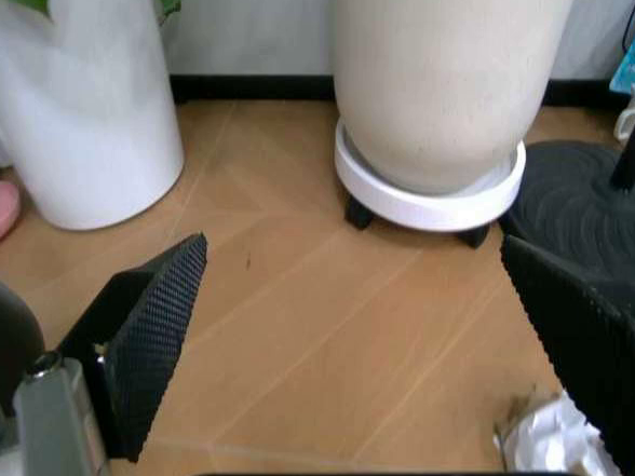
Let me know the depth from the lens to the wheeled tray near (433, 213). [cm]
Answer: 63.9 cm
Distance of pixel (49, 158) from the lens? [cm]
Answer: 67.7 cm
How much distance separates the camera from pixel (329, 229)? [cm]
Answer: 75.9 cm
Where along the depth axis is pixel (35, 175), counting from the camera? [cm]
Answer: 70.6 cm
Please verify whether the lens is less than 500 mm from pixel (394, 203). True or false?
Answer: false
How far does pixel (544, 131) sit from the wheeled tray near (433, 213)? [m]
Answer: 0.556 m
